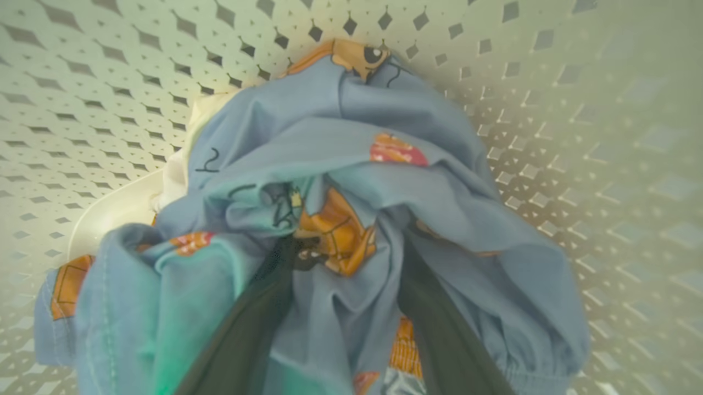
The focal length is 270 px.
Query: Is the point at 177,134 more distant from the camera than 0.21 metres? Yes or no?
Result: no
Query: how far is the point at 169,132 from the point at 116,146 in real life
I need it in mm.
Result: roughly 22 millimetres
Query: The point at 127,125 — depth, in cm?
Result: The depth is 10.2 centimetres.
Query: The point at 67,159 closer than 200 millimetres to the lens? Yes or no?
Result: yes
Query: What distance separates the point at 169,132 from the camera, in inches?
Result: It's 4.4 inches away.
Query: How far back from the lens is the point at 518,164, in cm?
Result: 14.9 centimetres.
